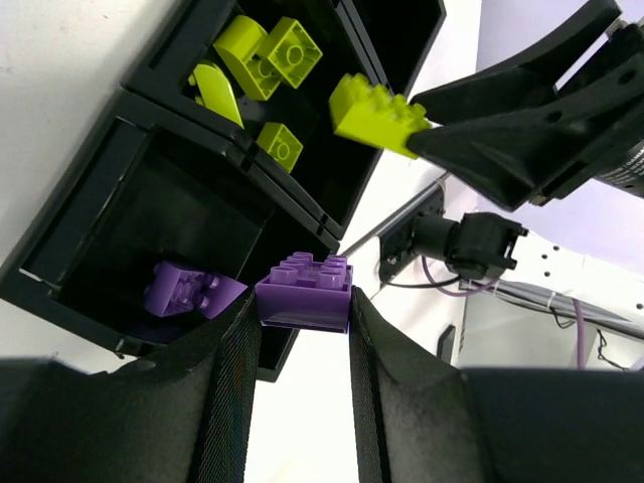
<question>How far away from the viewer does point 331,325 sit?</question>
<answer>about 13.7 centimeters</answer>
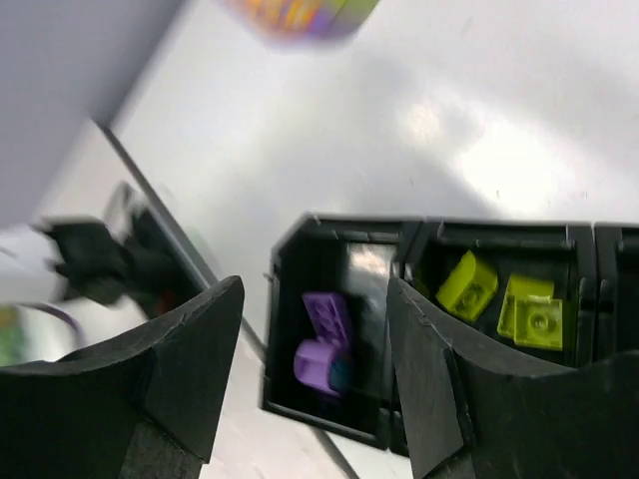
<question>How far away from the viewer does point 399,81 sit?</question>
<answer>about 38.7 centimeters</answer>
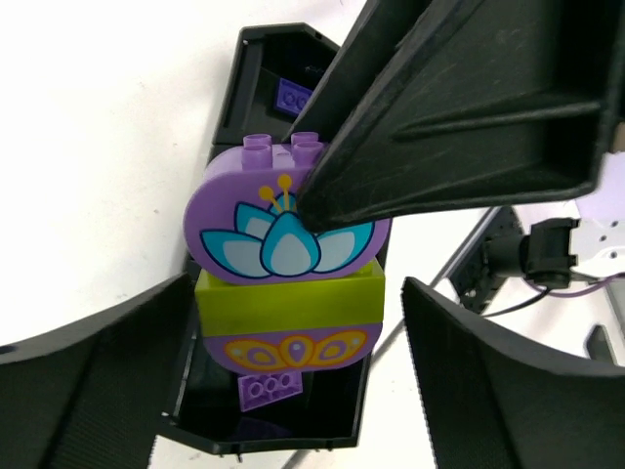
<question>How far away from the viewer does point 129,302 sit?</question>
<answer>about 11.2 centimeters</answer>
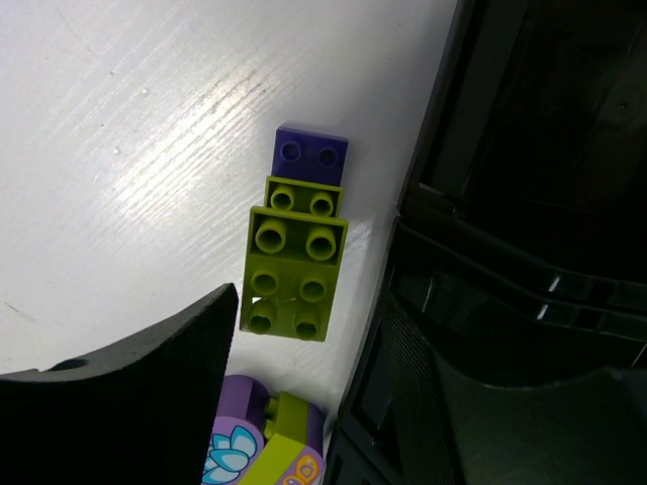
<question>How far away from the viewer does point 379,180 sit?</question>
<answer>about 18.5 centimeters</answer>
